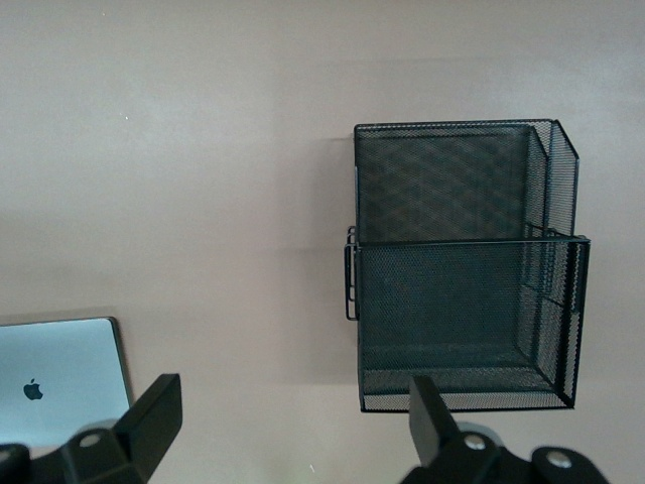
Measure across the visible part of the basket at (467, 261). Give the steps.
Physical span ≈ 36.9 cm
Edges: (464, 122), (470, 410)
Span in the image = √((470 − 464)² + (410 − 122)²) = 288 px
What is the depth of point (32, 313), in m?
0.609
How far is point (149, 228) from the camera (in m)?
0.577
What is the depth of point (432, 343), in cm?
59.0
